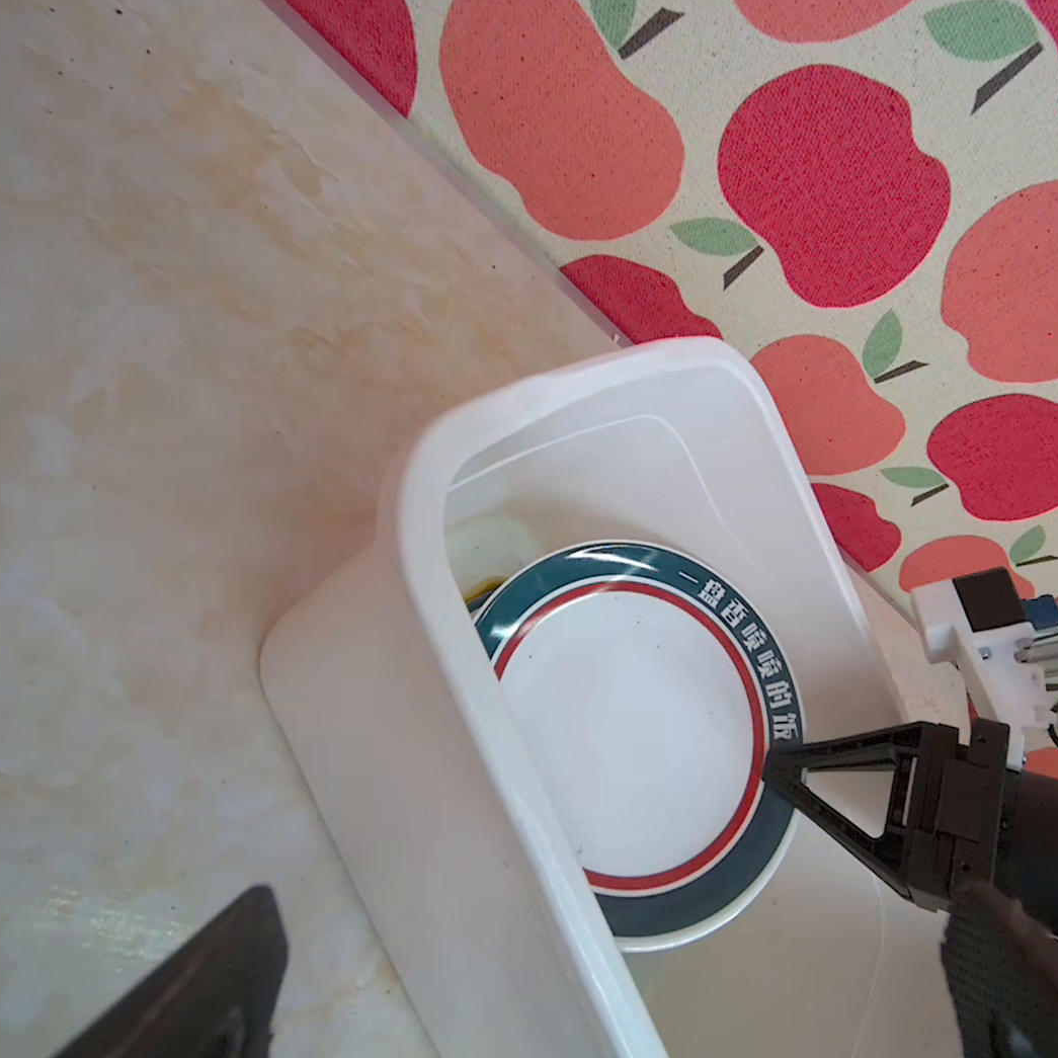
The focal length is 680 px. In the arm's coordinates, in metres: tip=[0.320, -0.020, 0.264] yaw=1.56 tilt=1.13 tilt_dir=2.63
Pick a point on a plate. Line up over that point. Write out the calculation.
Plate: pixel (636, 656)
Going straight down, the gripper lands at: (144, 890)
Gap right in the image ≈ 0.151 m
Gap up in the image ≈ 0.091 m
Image right, in the arm's axes = (cos(yaw), sin(yaw)) = (cos(1.56), sin(1.56)) = (0.011, 1.000)
Image up, in the arm's axes = (-sin(yaw), cos(yaw)) = (-1.000, 0.011)
Move = gap right * image right + gap up * image up = 0.151 * (0.011, 1.000) + 0.091 * (-1.000, 0.011) = (-0.089, 0.152) m
New position = tip + move = (0.320, -0.020) + (-0.089, 0.152) = (0.231, 0.132) m
Distance to move = sqrt((-0.089)^2 + 0.152^2) = 0.176 m
Lined up to begin with (within 0.02 m)? 0.176 >= 0.02, so no
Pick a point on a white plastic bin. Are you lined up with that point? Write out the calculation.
White plastic bin: pixel (838, 993)
Going straight down, the gripper lands at: (144, 890)
Gap right in the image ≈ 0.291 m
Gap up in the image ≈ -0.048 m
Image right, in the arm's axes = (cos(yaw), sin(yaw)) = (cos(1.56), sin(1.56)) = (0.011, 1.000)
Image up, in the arm's axes = (-sin(yaw), cos(yaw)) = (-1.000, 0.011)
Move = gap right * image right + gap up * image up = 0.291 * (0.011, 1.000) + (-0.048) * (-1.000, 0.011) = (0.051, 0.290) m
New position = tip + move = (0.320, -0.020) + (0.051, 0.290) = (0.371, 0.270) m
Distance to move = sqrt(0.051^2 + 0.290^2) = 0.294 m
Lined up (within 0.02 m)? 0.294 >= 0.02, so no
